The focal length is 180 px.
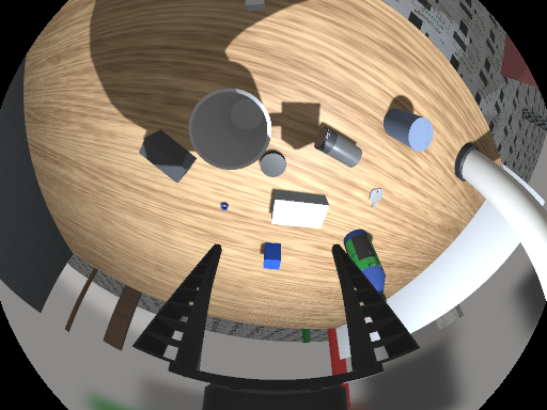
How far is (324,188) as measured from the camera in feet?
0.949

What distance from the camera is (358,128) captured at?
0.227 metres

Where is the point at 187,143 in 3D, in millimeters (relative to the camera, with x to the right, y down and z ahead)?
(-132, -94, 244)

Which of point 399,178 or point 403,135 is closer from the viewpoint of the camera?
point 403,135

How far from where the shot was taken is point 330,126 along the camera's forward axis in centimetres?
22.8

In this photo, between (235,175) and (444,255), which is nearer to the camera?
(235,175)

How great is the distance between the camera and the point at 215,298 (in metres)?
0.556

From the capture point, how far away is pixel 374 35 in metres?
0.139

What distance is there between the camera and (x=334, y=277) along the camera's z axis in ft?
1.492

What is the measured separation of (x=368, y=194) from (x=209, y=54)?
335mm

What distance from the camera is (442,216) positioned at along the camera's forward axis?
1.066 feet

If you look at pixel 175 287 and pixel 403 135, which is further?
pixel 175 287

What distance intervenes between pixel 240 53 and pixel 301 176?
0.202m

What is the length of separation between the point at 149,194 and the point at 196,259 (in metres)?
0.205

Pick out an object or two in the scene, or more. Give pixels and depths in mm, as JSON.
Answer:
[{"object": "battery", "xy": [338, 147], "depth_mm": 214}, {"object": "block", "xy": [298, 209], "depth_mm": 280}, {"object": "key", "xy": [375, 195], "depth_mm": 292}, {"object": "cap", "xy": [272, 163], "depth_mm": 252}, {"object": "cylinder", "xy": [408, 128], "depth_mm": 162}, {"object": "cup", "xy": [230, 128], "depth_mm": 211}]

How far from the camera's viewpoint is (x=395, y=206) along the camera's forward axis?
0.309 meters

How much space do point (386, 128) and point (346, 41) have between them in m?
0.139

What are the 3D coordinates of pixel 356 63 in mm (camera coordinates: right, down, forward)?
(110, -189, 170)
